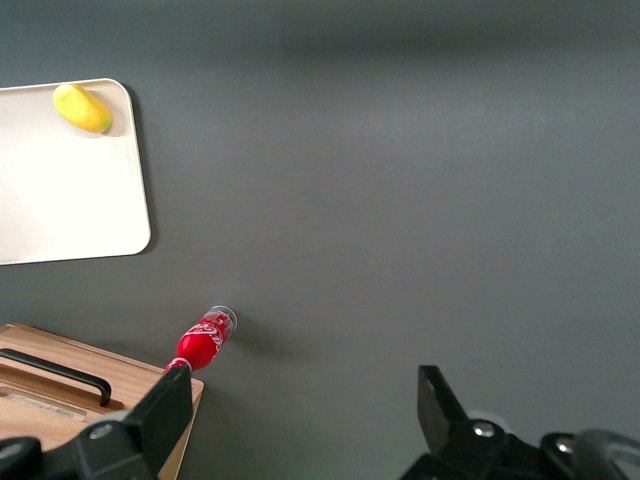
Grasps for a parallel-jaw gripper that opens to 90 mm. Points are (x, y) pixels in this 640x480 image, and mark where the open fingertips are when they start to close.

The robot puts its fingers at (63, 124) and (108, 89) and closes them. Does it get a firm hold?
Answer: Yes

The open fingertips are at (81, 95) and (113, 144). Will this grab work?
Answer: No

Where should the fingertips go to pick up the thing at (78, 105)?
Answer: [[71, 128], [105, 91]]

